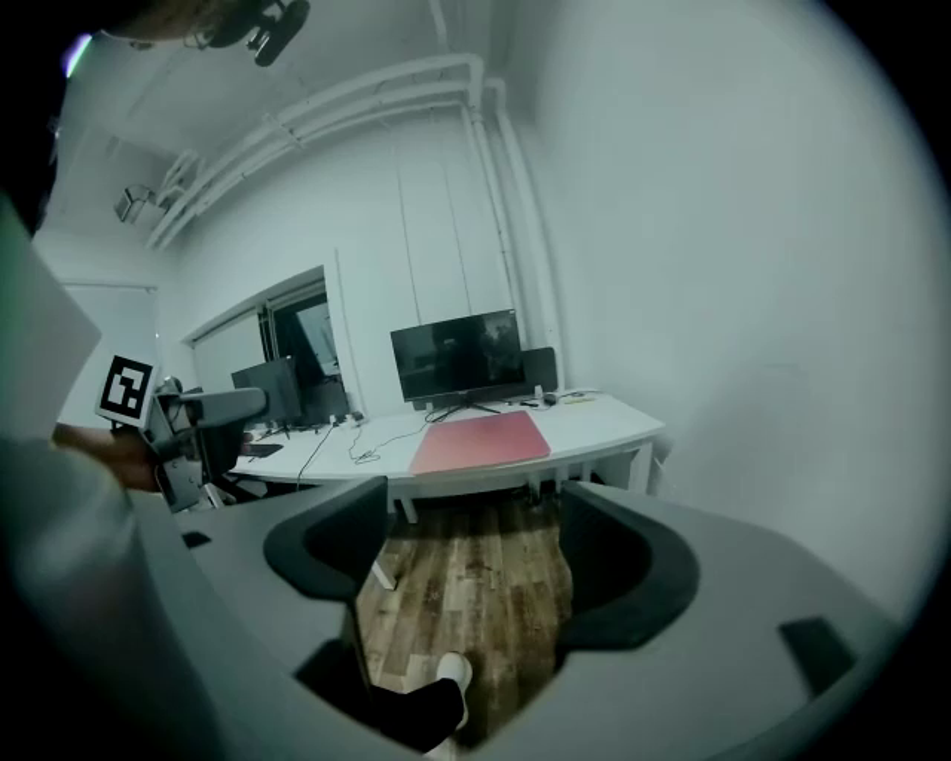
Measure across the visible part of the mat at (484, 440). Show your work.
True span ~ 44.9 cm
Edge pixels: (418, 449), (540, 434)
Span in the image = sqrt((540 - 418)**2 + (449 - 434)**2) = 123 px
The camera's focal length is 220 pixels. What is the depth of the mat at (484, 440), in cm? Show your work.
Distance from the camera = focal length * true span / span in the image = 220 * 44.9 / 123 = 80.3 cm
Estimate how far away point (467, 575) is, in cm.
92.8
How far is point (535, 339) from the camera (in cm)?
125.7
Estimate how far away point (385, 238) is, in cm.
121.2
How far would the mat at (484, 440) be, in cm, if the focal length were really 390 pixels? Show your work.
Distance from the camera = focal length * true span / span in the image = 390 * 44.9 / 123 = 142.4 cm
